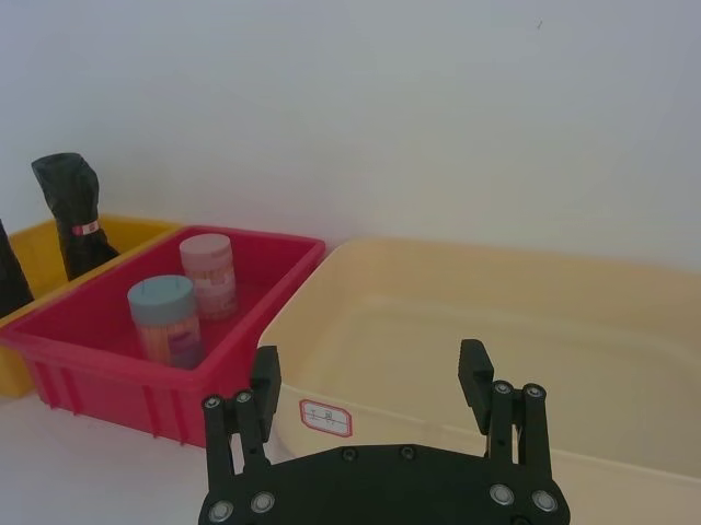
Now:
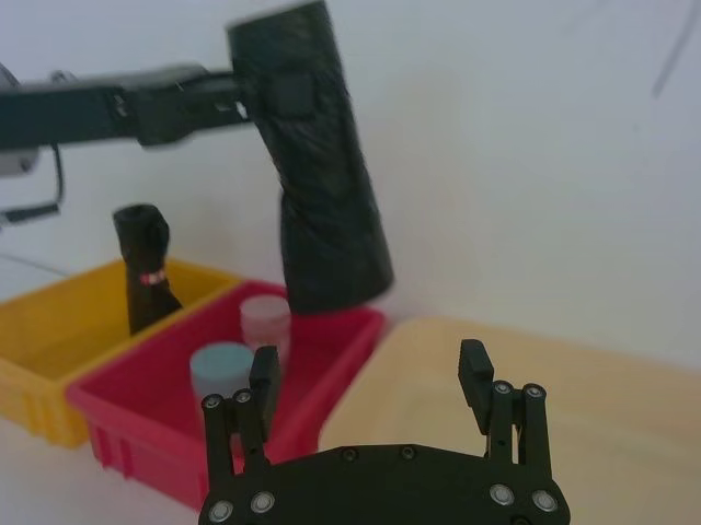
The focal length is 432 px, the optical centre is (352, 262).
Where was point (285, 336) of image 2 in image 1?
[228, 268]
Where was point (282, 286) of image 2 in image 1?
[221, 226]
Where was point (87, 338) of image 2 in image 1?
hidden
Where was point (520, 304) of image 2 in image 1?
[450, 216]
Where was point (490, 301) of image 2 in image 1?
[422, 216]
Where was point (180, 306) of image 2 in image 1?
[117, 254]
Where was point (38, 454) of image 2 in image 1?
out of view
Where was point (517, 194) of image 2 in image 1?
[436, 106]
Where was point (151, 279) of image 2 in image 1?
[85, 230]
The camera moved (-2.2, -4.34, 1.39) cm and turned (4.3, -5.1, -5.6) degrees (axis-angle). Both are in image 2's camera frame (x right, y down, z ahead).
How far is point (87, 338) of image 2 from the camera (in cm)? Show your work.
Same point in image 1: hidden, so can't triangulate
Depth by eye ≈ 49.4 cm
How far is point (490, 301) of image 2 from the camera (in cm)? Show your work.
Same point in image 1: (422, 216)
Lens distortion: small
Without the rotation = (422, 216) rotated by (-4.3, 5.1, 5.6) degrees = (464, 257)
Parallax in y = 257 − 301 = -44 px
Pixels from centre = 257 − 262 = -5 px
Depth = (focal length × move down − pixels from centre × move ahead) ÷ parallax = (432 × (-4.34) − (-5) × 1.39) ÷ (-44) = (-1874.88 − (-6.95)) ÷ (-44) = -1867.93 ÷ (-44) = 42.5 cm
